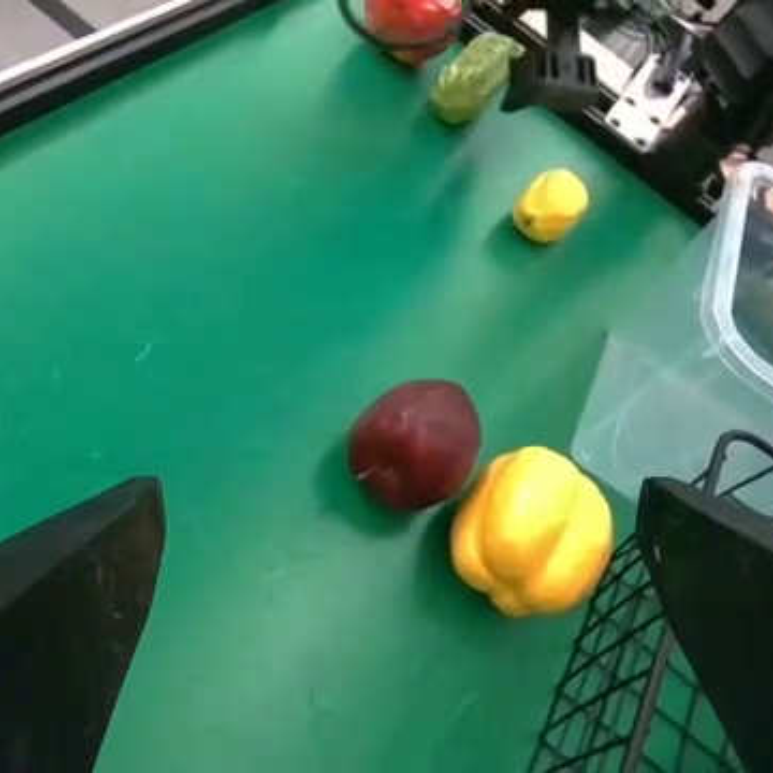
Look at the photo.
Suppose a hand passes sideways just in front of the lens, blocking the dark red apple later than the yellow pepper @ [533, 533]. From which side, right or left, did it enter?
right
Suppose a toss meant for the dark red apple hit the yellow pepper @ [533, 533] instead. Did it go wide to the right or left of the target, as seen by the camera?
right
